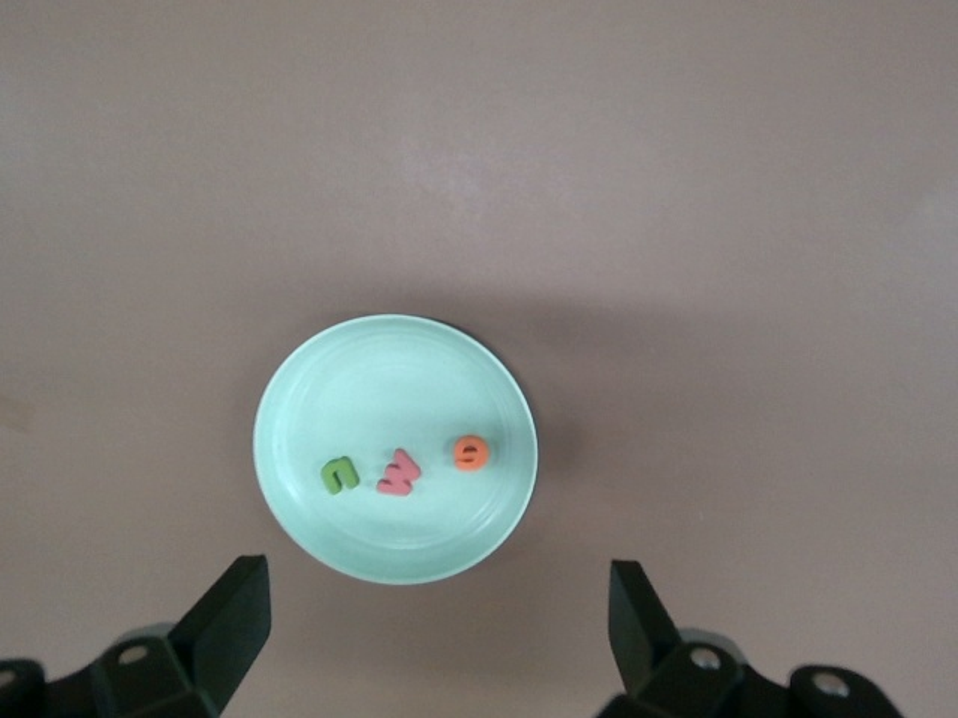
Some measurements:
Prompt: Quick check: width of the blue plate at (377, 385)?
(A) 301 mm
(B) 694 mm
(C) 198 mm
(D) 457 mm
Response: (C) 198 mm

